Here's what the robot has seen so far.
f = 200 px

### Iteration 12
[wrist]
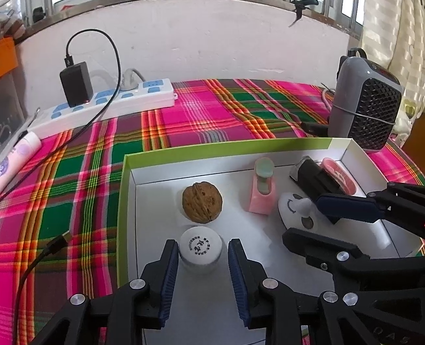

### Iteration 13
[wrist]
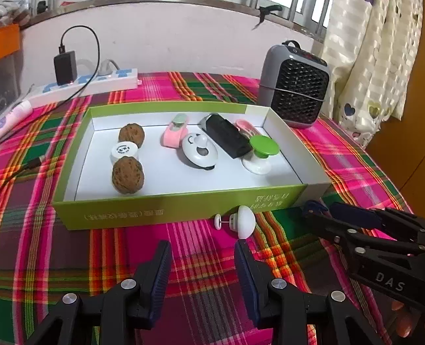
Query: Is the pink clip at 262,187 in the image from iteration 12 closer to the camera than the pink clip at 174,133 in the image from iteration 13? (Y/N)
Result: Y
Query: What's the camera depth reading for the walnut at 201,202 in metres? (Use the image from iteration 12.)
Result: around 0.135 m
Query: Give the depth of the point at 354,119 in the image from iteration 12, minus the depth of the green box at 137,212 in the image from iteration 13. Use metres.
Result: 0.065 m
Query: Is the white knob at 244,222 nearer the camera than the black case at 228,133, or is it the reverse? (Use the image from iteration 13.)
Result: the white knob
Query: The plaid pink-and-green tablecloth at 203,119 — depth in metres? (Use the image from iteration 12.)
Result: around 0.265 m
